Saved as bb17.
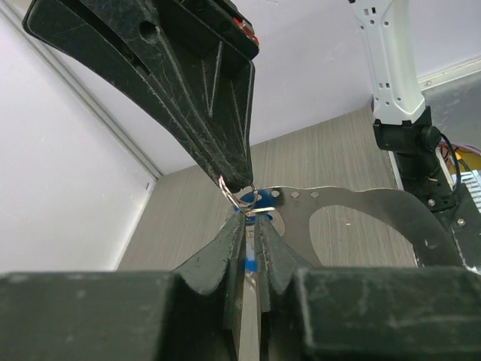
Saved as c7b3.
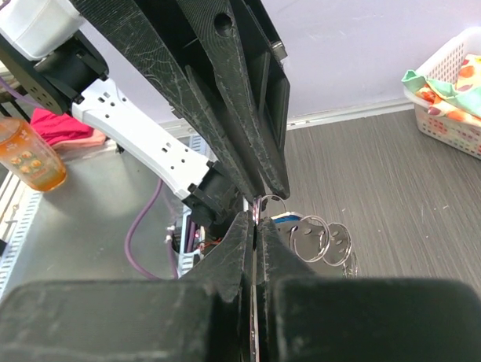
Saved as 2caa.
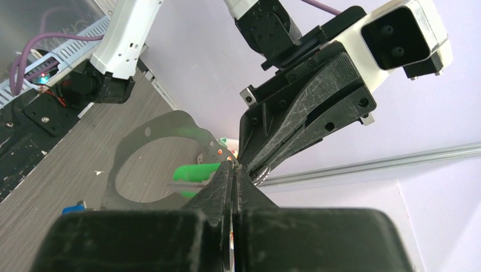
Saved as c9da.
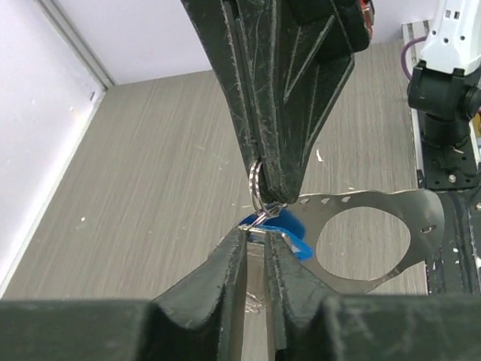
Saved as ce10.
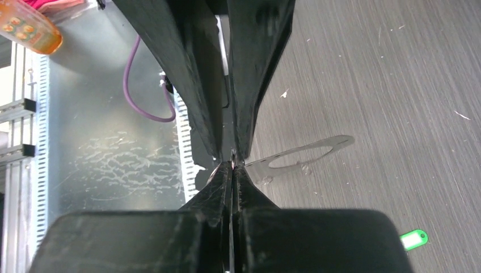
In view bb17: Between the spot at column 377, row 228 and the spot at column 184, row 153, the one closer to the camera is the spot at column 377, row 228.
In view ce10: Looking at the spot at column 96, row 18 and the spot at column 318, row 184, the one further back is the spot at column 96, row 18.
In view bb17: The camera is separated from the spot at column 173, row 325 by 39 millimeters.
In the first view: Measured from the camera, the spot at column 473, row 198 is 500 millimeters away.
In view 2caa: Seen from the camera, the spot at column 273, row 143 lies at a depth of 172 millimeters.
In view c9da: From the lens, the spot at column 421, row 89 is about 508 millimeters away.
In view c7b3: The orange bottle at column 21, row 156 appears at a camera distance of 695 millimeters.
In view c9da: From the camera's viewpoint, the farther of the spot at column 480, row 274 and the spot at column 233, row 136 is the spot at column 233, row 136.
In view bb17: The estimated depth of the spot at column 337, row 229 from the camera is 593 millimeters.
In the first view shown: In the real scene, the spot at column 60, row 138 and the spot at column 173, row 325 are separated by 942 millimeters, point to point.
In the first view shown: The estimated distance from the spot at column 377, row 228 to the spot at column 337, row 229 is 71 millimeters.
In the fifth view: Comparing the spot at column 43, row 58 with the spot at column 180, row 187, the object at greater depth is the spot at column 43, row 58.
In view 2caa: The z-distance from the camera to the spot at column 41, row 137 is 454 millimeters.
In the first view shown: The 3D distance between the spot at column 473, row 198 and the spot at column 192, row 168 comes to 745 millimeters.
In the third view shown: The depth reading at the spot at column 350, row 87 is 193 millimeters.
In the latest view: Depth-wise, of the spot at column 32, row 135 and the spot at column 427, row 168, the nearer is the spot at column 427, row 168.
